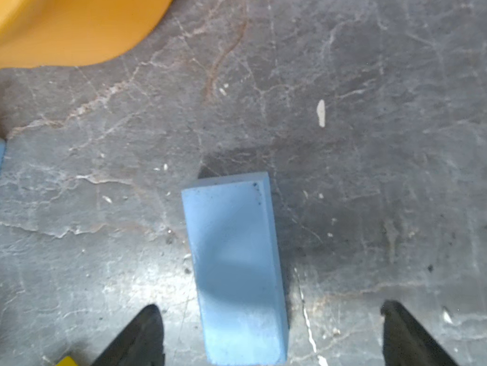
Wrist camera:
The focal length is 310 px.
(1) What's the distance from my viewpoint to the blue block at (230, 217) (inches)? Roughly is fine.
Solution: Looking through the camera, the blue block at (230, 217) is about 4 inches away.
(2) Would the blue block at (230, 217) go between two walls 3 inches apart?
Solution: yes
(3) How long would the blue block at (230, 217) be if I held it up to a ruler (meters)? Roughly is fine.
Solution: The physical length of the blue block at (230, 217) comes to roughly 0.06 meters.
